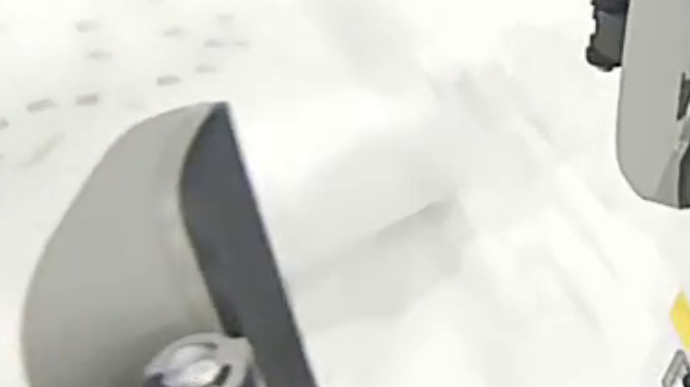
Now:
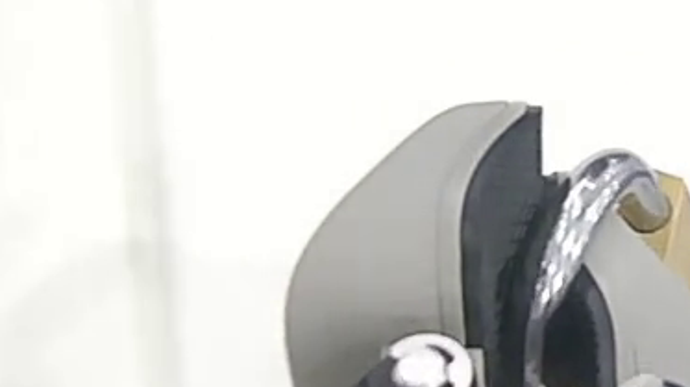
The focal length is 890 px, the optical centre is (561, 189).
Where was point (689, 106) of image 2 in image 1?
out of view
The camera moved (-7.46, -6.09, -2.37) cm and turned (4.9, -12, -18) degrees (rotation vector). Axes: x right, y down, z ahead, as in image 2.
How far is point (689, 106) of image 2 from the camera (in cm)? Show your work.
Same point in image 1: out of view, so can't triangulate
Depth by eye ≈ 37.9 cm
